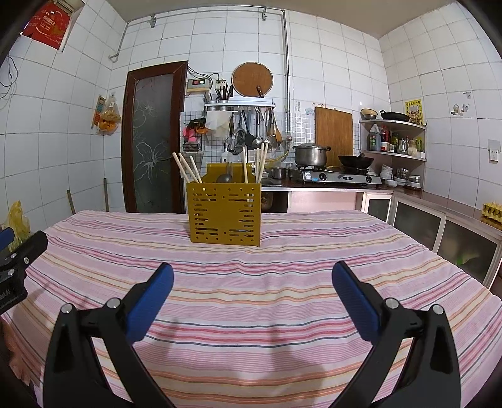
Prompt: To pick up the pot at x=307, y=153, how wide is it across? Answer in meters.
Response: 0.23

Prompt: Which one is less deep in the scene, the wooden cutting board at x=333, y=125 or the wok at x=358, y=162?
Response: wok

